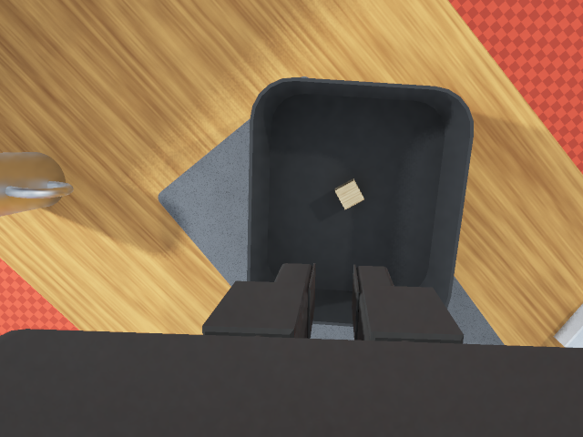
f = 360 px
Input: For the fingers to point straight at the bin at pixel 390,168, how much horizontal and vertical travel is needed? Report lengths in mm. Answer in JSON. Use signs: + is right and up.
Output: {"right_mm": 61, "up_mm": 29}
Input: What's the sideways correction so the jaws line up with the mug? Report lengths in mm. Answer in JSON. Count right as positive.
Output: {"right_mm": -324}
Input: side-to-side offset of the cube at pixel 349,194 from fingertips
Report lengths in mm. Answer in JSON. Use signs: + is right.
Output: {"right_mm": 14}
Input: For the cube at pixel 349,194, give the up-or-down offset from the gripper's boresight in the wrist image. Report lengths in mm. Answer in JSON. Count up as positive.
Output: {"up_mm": 3}
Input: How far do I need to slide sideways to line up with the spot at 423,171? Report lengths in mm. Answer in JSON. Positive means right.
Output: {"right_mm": 98}
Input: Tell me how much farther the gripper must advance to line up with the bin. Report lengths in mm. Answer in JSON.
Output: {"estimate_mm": 277}
